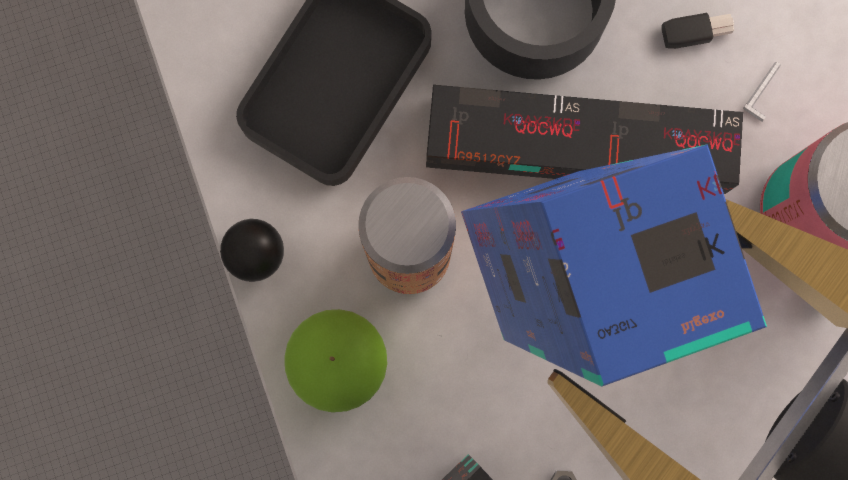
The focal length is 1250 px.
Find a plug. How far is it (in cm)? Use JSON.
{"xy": [695, 29], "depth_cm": 81.3}
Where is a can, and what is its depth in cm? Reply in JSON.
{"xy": [407, 234], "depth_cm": 67.1}
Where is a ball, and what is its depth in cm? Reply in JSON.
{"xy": [252, 250], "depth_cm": 76.5}
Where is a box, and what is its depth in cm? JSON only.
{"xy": [617, 266], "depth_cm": 46.4}
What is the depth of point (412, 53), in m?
0.819
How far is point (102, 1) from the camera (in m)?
1.728
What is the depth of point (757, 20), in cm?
82.6
